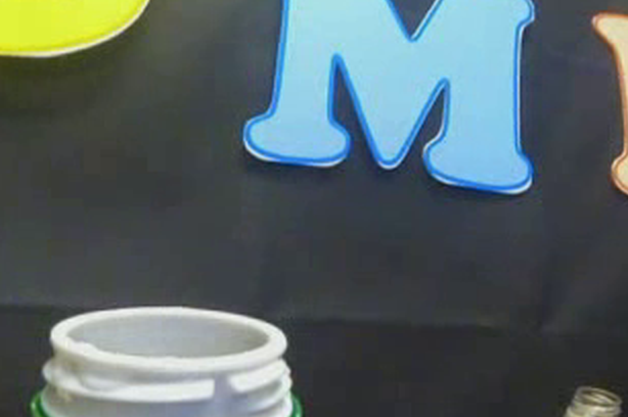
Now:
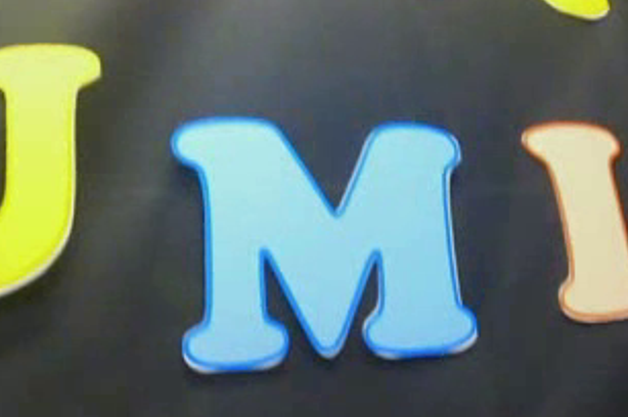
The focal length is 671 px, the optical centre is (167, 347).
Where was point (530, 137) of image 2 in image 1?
[601, 21]
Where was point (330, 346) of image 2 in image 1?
[389, 159]
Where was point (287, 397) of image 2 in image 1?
[339, 202]
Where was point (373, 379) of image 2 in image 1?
[427, 202]
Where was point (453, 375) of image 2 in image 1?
[504, 217]
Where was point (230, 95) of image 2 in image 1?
out of view
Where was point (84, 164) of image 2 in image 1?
out of view
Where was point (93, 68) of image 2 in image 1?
out of view
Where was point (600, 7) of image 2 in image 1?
out of view
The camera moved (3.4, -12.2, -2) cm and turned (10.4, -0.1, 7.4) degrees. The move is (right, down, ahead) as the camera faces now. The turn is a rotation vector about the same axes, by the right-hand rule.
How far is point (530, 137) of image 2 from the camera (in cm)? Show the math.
Match in image 1: (601, 21)
Lens distortion: too large to triangulate
Depth ≈ 72.4 cm
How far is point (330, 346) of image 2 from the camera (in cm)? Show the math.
Match in image 1: (389, 159)
Lens distortion: too large to triangulate
Depth ≈ 67.1 cm
